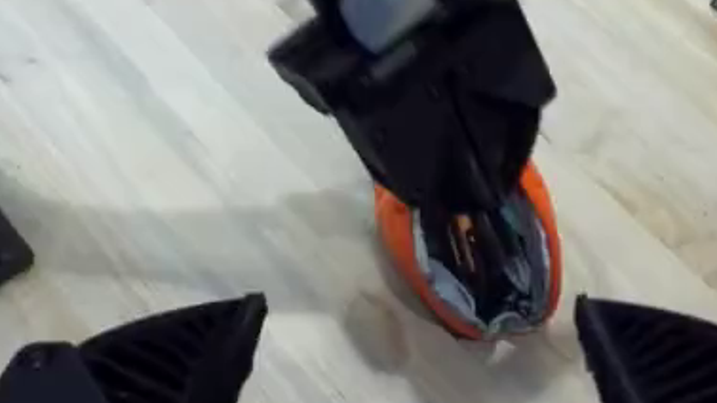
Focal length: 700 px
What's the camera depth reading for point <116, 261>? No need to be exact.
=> Roughly 21 inches from the viewpoint.
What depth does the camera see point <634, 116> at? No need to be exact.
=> It's roughly 24 inches from the lens.
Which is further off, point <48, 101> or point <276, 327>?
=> The farther one is point <48, 101>.
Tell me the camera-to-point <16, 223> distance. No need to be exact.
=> Its depth is about 22 inches.
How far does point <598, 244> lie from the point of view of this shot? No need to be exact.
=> It's about 21 inches away.
